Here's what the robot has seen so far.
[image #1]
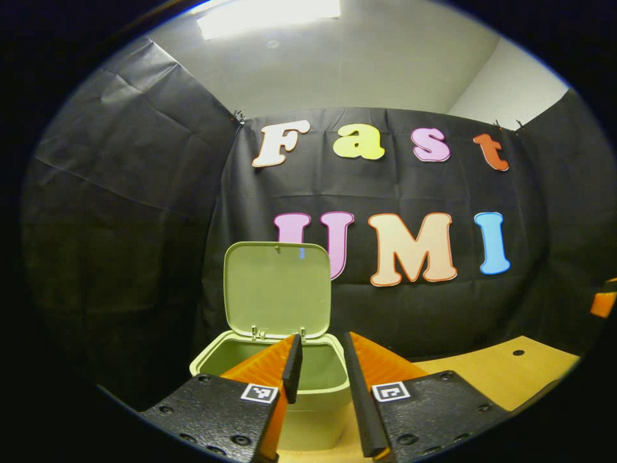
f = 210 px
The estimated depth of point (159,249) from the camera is 620 mm.
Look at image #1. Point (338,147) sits 853 mm from the camera.
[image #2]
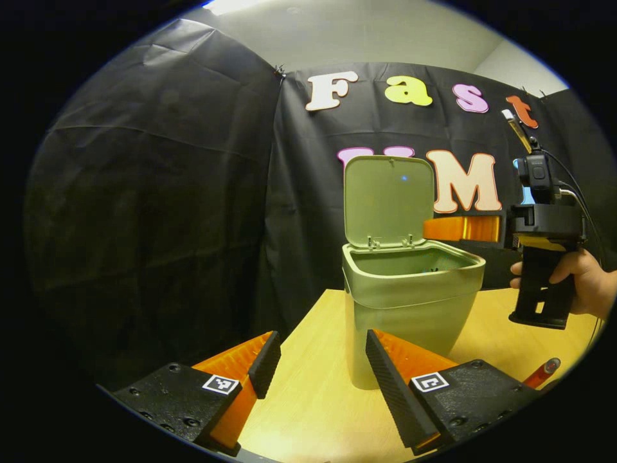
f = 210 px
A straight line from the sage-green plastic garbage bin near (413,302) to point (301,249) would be 807 mm long.
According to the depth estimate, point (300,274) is 1020 mm from the camera.
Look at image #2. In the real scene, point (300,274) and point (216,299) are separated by 463 mm, point to point.
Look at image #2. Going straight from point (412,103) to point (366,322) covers 1011 mm.
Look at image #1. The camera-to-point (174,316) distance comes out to 652 mm.
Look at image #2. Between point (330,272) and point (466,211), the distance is 710 mm.
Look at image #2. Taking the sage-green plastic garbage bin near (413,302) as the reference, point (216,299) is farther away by 470 mm.
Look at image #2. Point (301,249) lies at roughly 999 mm from the camera.
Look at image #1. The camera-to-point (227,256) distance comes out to 335 mm.
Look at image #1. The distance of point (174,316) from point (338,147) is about 1115 mm.
